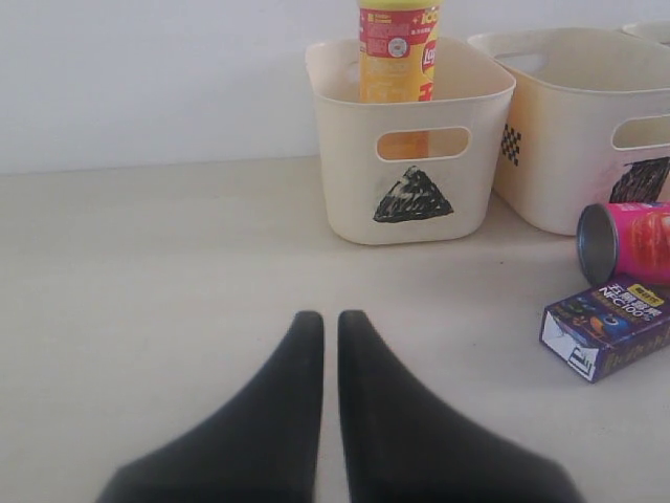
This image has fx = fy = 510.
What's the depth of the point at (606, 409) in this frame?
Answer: Approximately 0.334 m.
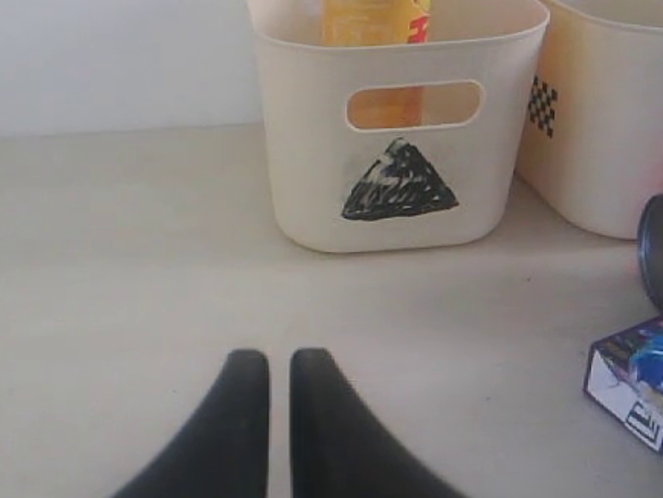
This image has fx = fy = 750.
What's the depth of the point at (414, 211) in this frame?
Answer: Approximately 0.476 m.
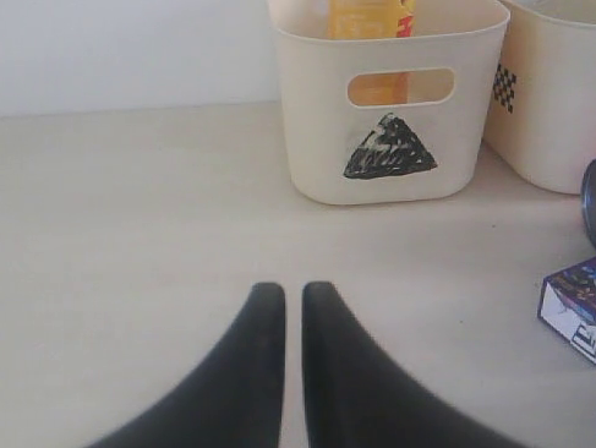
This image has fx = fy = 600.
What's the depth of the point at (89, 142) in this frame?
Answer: Approximately 0.598 m.
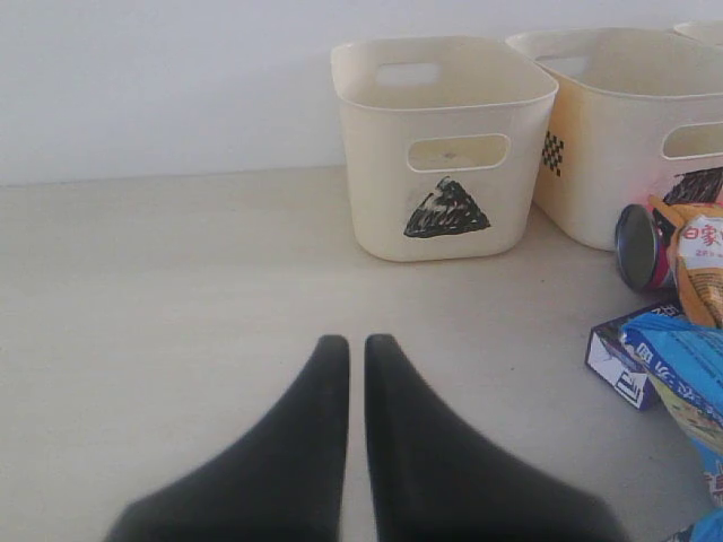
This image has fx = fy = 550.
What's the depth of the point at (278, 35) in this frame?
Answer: Approximately 0.594 m.
